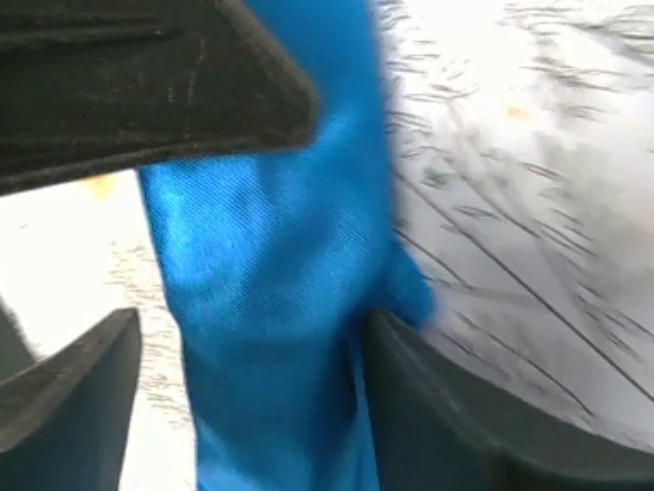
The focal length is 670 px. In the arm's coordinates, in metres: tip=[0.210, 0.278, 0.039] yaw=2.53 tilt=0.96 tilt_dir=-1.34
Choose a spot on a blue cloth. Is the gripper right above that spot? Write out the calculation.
Blue cloth: pixel (276, 246)
Going straight down, the gripper lands at: (249, 323)
Gap right in the picture ≈ 0.011 m
Gap up in the picture ≈ 0.021 m
Picture right, in the arm's axes = (cos(yaw), sin(yaw)) = (cos(2.53), sin(2.53)) = (-0.819, 0.574)
Picture up, in the arm's axes = (-sin(yaw), cos(yaw)) = (-0.574, -0.819)
Move = gap right × picture right + gap up × picture up = 0.011 × (-0.819, 0.574) + 0.021 × (-0.574, -0.819) = (-0.021, -0.011) m
New position = tip + move = (0.210, 0.278) + (-0.021, -0.011) = (0.189, 0.267) m
Distance to move = √((-0.021)² + (-0.011)²) = 0.024 m
Lined up (within 0.02 m)? 0.024 ≥ 0.02, so no
